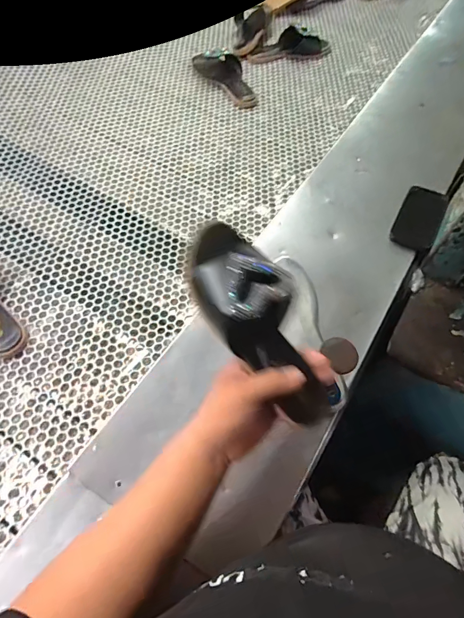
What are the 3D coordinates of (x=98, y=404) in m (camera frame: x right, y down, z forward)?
(-0.179, 0.129, 0.528)

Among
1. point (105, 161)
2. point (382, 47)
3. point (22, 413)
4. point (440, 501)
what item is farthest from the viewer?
point (382, 47)

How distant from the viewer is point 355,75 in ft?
3.276

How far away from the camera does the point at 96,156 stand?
78.0cm

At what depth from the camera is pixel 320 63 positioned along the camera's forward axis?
1.017 meters

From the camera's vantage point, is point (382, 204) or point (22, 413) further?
point (382, 204)

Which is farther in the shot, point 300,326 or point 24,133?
point 24,133

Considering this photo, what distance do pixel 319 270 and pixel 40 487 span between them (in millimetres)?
488

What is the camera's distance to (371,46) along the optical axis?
3.571 feet

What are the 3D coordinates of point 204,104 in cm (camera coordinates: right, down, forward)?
(-6.3, -46.1, 88.7)

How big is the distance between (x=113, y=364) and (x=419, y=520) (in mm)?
519

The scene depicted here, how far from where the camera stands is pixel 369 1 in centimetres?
124.8

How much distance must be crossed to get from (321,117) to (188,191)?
384 mm

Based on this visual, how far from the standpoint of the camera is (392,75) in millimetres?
974

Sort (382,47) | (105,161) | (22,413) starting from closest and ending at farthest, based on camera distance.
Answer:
(22,413) < (105,161) < (382,47)

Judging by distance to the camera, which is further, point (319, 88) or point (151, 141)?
point (319, 88)

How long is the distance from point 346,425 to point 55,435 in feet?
2.869

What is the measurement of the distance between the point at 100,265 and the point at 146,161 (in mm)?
256

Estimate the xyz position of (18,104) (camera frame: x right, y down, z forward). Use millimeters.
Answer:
(-461, -442, 849)

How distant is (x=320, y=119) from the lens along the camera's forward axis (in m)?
0.890

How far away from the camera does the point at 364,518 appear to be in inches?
43.77

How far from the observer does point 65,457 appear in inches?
19.52

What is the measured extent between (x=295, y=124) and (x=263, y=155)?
0.458 feet
